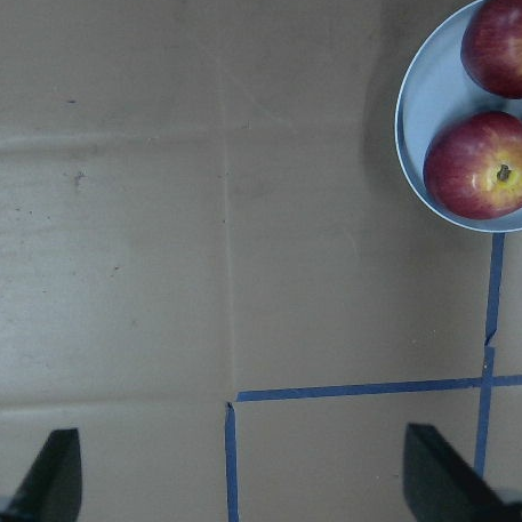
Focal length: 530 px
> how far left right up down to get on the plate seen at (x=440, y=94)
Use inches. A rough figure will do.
Move 7 inches right and 6 inches up to align with the plate.
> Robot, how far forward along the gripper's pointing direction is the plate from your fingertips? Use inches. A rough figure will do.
It's 11 inches.
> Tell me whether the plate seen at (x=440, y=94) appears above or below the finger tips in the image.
The plate seen at (x=440, y=94) appears above the finger tips in the image.
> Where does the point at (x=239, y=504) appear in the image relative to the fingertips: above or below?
The point at (x=239, y=504) appears below the fingertips in the image.
